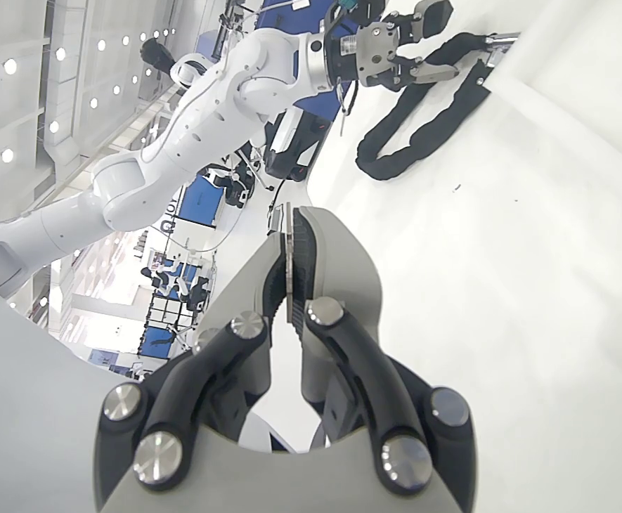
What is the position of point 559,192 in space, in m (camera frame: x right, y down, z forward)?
(0.196, -0.050, 0.282)

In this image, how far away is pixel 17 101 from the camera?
12.024 ft

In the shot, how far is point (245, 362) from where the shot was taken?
3.22 inches

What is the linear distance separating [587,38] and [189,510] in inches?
16.04

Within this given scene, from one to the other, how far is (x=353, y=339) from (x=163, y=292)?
17.456 ft

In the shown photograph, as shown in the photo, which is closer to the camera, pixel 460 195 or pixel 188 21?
pixel 460 195

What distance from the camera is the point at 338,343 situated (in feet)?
0.272

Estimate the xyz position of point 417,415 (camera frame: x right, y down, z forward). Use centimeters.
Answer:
(2.1, 3.1, 7.0)

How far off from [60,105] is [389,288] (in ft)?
19.498

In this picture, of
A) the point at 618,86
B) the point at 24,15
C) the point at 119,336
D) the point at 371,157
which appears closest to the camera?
the point at 618,86

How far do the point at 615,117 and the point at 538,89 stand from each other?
0.086 meters

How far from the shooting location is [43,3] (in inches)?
136.77

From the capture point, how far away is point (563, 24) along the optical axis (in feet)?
0.953

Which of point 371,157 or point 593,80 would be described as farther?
point 371,157

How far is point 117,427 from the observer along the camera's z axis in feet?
0.209

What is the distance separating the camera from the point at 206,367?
0.249 feet

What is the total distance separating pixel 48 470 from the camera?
34.5 cm

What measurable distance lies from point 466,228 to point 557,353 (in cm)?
14.0

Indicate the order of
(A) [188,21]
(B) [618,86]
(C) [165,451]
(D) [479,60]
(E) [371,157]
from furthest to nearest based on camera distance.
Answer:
1. (A) [188,21]
2. (E) [371,157]
3. (D) [479,60]
4. (B) [618,86]
5. (C) [165,451]

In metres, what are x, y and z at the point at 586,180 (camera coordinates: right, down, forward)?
(0.206, -0.057, 0.266)

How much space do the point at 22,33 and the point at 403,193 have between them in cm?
523.6

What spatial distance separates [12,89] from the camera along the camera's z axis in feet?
11.525

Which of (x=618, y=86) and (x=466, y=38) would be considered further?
(x=466, y=38)
